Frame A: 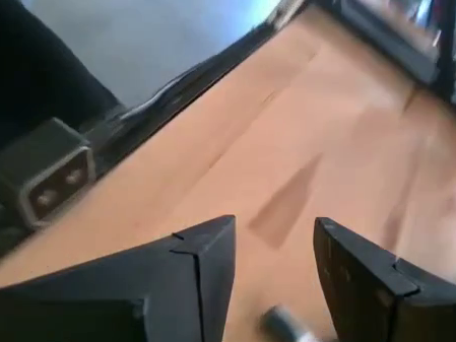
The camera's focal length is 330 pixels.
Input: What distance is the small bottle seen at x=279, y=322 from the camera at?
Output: 20.8 cm
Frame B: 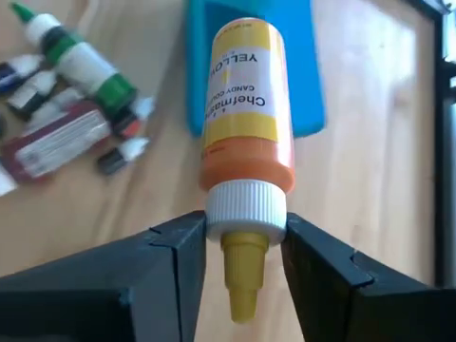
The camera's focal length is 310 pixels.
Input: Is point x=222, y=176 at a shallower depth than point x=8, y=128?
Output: yes
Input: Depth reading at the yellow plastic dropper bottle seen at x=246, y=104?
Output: 11.0 cm
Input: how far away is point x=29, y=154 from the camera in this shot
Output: 21.8 cm
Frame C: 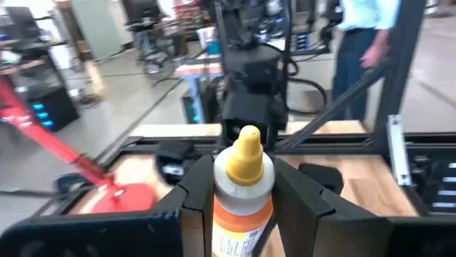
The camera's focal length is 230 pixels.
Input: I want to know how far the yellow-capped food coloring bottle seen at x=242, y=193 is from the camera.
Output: 8.8 cm
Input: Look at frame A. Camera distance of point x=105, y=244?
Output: 21.2 cm
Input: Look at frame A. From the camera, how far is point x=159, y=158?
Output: 25.6 cm
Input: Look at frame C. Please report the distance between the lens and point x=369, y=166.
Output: 58.0 cm
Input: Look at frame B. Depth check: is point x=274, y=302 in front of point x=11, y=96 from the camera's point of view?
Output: no
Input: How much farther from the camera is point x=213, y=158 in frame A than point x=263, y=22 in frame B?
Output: 13.9 cm
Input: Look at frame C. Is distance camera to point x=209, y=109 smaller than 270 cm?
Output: yes
